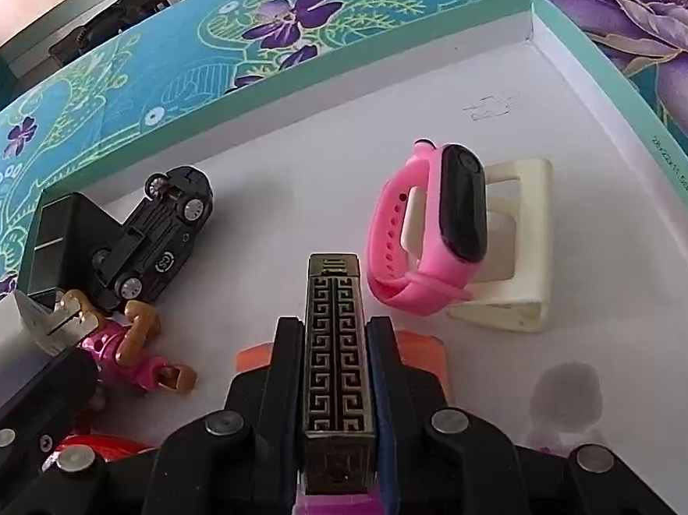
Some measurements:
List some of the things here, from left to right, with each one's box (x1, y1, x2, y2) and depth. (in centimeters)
- black toy car: [19, 166, 213, 312], 19.9 cm
- pink toy figure: [80, 300, 197, 394], 17.3 cm
- orange plastic object: [236, 330, 452, 401], 13.3 cm
- pink smartwatch: [366, 140, 487, 316], 13.8 cm

